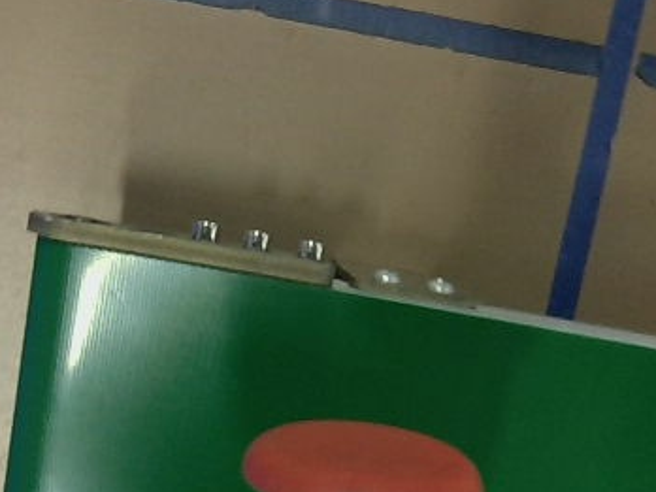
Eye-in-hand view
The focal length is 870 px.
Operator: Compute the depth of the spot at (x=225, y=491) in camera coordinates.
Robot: around 23.2cm
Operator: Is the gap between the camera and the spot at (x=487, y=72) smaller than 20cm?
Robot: no
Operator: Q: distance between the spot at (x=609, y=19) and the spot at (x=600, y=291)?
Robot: around 8.9cm
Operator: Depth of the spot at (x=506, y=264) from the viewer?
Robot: around 30.3cm
